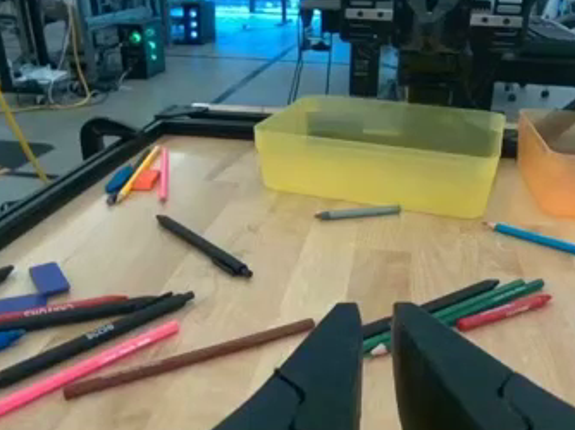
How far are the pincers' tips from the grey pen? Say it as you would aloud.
four hundred forty-five millimetres

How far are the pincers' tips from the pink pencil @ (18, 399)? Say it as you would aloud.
two hundred eighty-six millimetres

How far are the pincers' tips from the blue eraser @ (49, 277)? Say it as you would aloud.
three hundred eighty-eight millimetres

